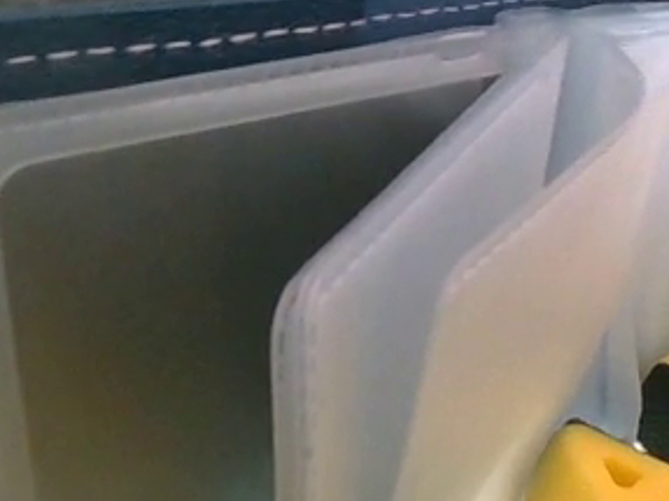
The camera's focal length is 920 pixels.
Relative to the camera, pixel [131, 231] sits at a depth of 8 cm.
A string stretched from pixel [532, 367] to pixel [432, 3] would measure 5 cm.
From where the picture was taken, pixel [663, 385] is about 14 cm away.
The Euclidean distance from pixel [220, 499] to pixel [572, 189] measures 5 cm.
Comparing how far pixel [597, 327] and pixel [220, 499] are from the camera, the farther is pixel [597, 327].
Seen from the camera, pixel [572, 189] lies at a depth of 11 cm.
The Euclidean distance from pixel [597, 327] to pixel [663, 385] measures 2 cm.
